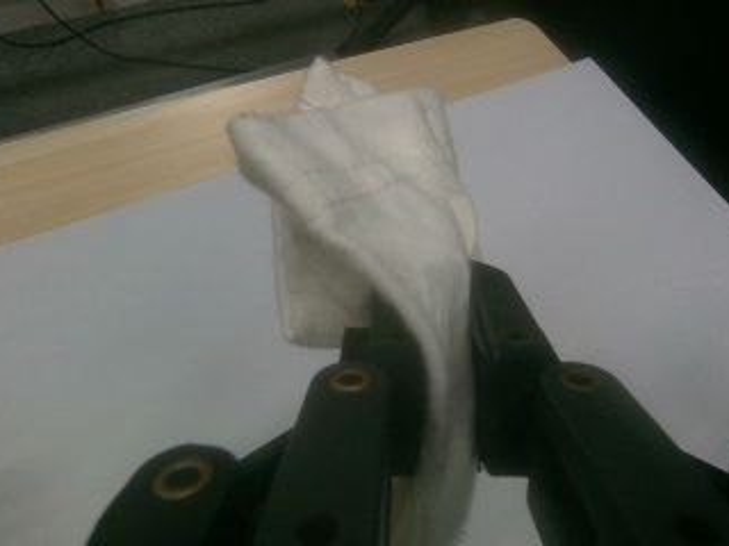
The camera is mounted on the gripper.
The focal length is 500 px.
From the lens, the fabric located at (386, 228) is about 9 cm away.
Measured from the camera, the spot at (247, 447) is 30 cm away.
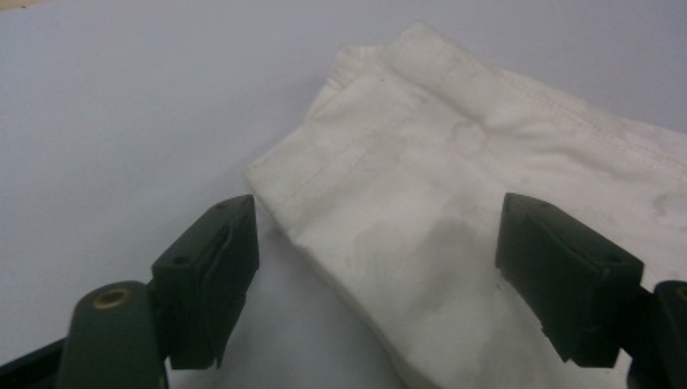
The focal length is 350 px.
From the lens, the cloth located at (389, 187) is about 9 cm away.
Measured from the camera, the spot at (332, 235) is 8 cm away.
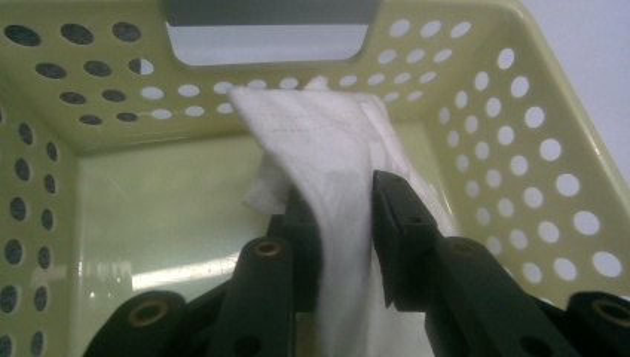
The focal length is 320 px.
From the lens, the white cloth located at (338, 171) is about 9 cm away.
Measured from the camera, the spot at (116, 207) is 15 cm away.
